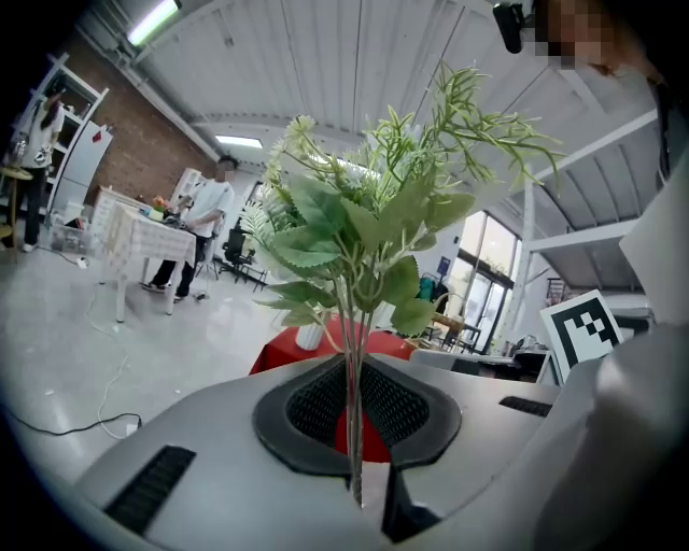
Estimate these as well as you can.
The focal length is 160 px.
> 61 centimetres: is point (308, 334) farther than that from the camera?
no
